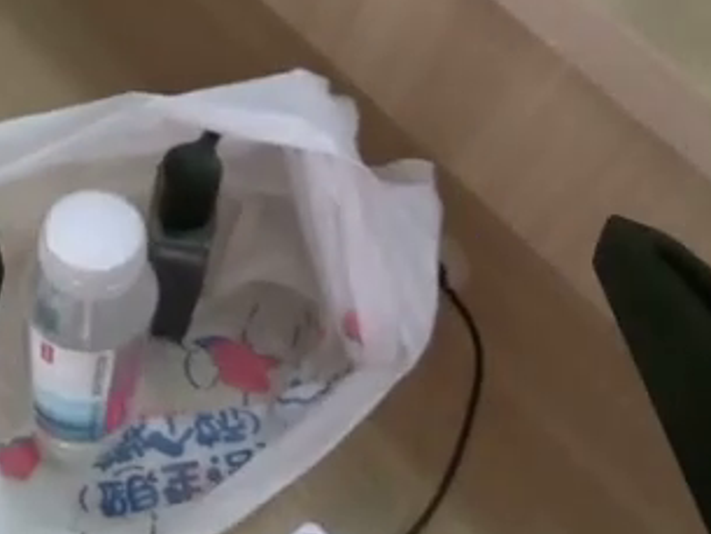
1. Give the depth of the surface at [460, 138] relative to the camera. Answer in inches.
23.9 in
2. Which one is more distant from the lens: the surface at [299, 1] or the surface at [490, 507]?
the surface at [299, 1]
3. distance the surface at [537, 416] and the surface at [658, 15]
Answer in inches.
11.2 in
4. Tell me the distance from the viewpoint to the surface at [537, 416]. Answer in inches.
21.1 in
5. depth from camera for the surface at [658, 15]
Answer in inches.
13.3 in
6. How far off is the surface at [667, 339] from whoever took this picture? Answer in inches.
4.3 in
